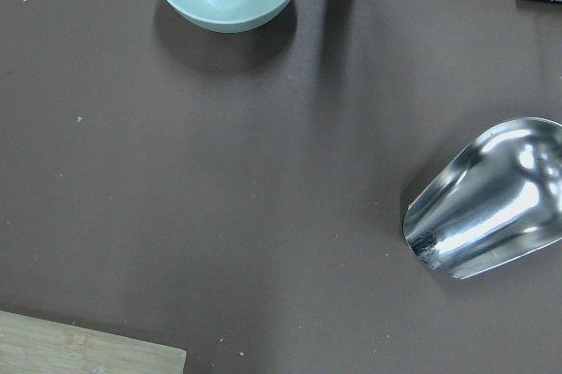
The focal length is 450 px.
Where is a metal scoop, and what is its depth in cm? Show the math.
Position in the image: (489, 211)
Edges: (468, 145), (515, 258)
Span in pixels = sqrt((515 - 468)^2 + (258 - 145)^2) = 122 px
Actual span: about 9.2 cm
Distance = focal length * actual span / span in pixels = 450 * 9.2 / 122 = 33.9 cm
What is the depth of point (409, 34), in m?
0.415
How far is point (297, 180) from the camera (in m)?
0.389
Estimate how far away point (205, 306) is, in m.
0.368
